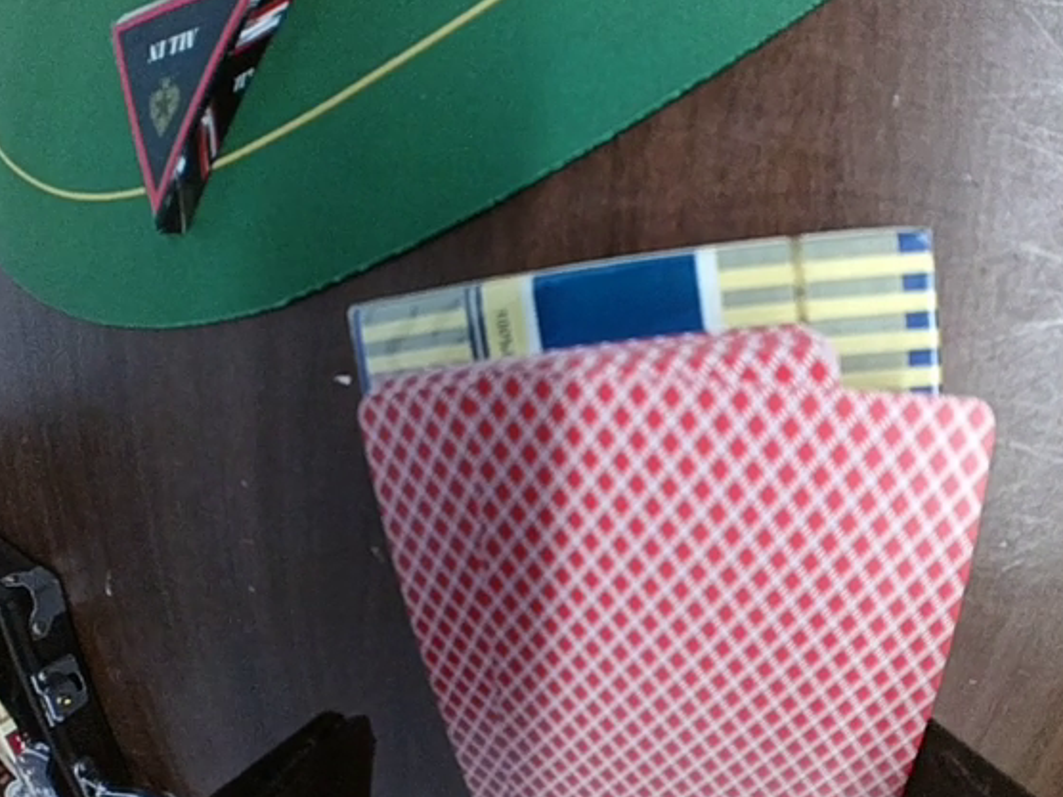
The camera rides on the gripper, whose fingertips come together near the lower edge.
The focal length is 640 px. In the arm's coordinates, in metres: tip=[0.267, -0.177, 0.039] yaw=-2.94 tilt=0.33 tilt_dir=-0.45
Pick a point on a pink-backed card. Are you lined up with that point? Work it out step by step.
Pink-backed card: at (685, 557)
Where the gripper would land: (625, 761)
Error right in the picture ~ 0.008 m
Error up in the picture ~ 0.040 m
Picture right, in the arm's axes = (cos(yaw), sin(yaw)) = (cos(-2.94), sin(-2.94)) = (-0.980, -0.200)
Picture up, in the arm's axes = (-sin(yaw), cos(yaw)) = (0.200, -0.980)
Move = error right * picture right + error up * picture up = 0.008 * (-0.980, -0.200) + 0.040 * (0.200, -0.980) = (0.000, -0.041) m
Target = tip + move = (0.267, -0.177) + (0.000, -0.041) = (0.267, -0.218) m
Distance to move = sqrt(0.000**2 + (-0.041)**2) = 0.041 m
Lined up (within 0.02 m)? 0.041 >= 0.02, so no
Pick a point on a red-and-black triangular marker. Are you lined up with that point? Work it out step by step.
Red-and-black triangular marker: at (192, 46)
Where the gripper would land: (625, 761)
Error right in the picture ~ -0.103 m
Error up in the picture ~ 0.132 m
Picture right, in the arm's axes = (cos(yaw), sin(yaw)) = (cos(-2.94), sin(-2.94)) = (-0.980, -0.200)
Picture up, in the arm's axes = (-sin(yaw), cos(yaw)) = (0.200, -0.980)
Move = error right * picture right + error up * picture up = -0.103 * (-0.980, -0.200) + 0.132 * (0.200, -0.980) = (0.127, -0.109) m
Target = tip + move = (0.267, -0.177) + (0.127, -0.109) = (0.394, -0.286) m
Distance to move = sqrt(0.127**2 + (-0.109)**2) = 0.167 m
Lined up (within 0.02 m)? 0.167 >= 0.02, so no
